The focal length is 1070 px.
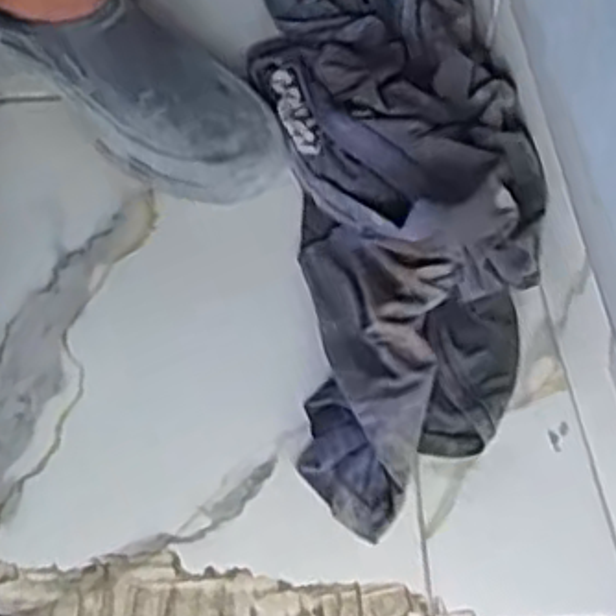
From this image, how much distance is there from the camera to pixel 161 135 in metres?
0.70

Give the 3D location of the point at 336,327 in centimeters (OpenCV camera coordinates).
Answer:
(1.8, 1.2, 66.5)

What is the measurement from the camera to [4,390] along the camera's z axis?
2.177ft

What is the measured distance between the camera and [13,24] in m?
0.69

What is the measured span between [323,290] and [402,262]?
5.7cm

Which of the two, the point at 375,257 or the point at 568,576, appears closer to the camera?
the point at 568,576

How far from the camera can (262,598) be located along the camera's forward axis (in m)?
0.60

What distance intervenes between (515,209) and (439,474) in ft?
0.53

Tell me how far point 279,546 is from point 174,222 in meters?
0.24

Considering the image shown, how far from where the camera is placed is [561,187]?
0.64m

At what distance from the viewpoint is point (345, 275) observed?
0.69 m

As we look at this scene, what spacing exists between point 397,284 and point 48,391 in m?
0.23

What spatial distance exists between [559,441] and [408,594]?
0.13 m

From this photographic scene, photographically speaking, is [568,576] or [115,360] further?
[115,360]

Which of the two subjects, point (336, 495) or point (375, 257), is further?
point (375, 257)

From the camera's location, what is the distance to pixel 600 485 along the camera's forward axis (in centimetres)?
62.2

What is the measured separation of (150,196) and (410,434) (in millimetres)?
251

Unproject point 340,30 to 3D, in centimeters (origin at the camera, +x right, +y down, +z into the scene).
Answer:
(2.3, -19.9, 77.6)

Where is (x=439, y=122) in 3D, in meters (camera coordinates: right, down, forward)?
(0.083, -0.116, 0.676)

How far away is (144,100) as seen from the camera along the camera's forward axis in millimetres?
697

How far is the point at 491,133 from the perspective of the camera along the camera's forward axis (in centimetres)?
67.3
